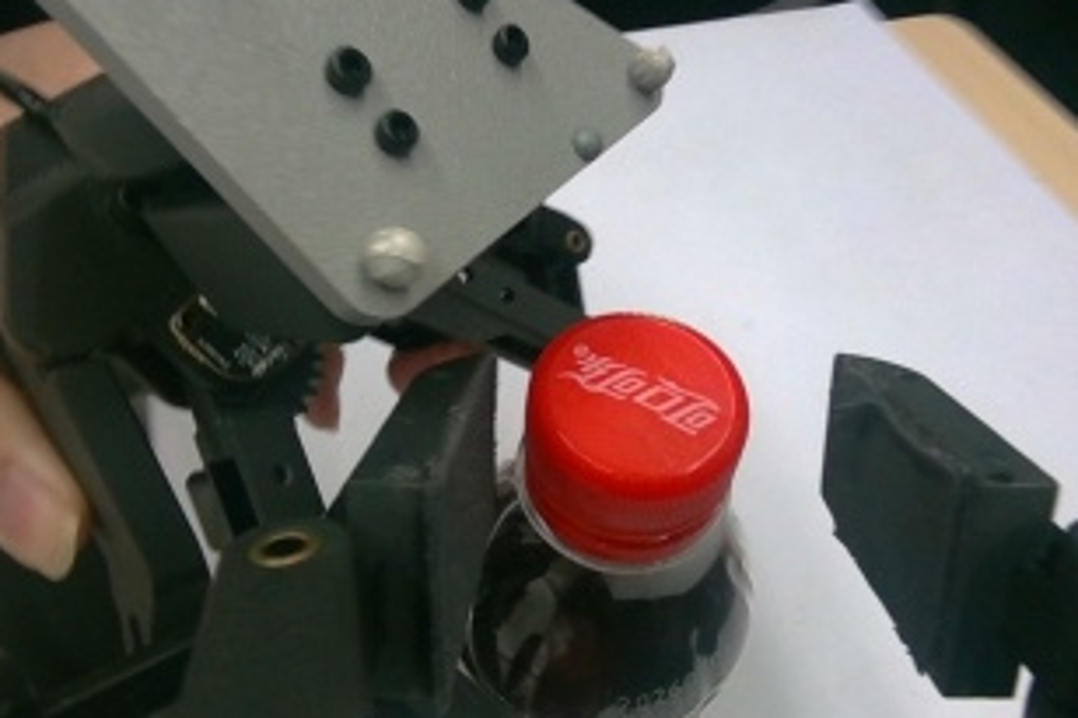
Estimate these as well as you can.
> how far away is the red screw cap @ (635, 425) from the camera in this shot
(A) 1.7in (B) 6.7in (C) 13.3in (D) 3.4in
(D)
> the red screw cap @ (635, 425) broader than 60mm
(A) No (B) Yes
(A)
